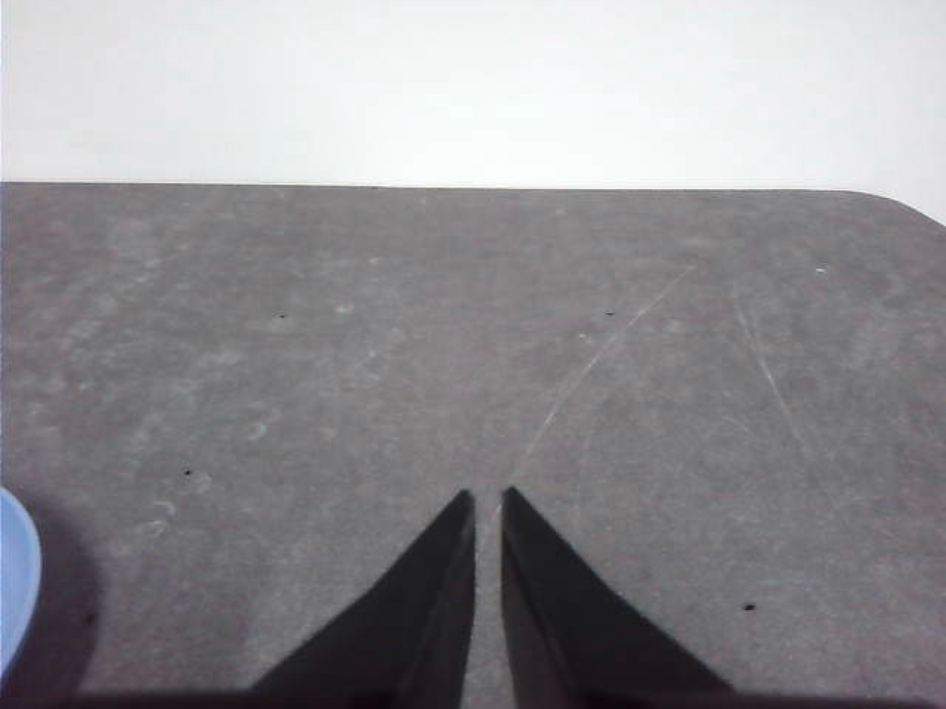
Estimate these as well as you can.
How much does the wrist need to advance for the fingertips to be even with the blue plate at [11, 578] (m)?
0.09 metres more.
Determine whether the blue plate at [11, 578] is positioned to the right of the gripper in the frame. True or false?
False.
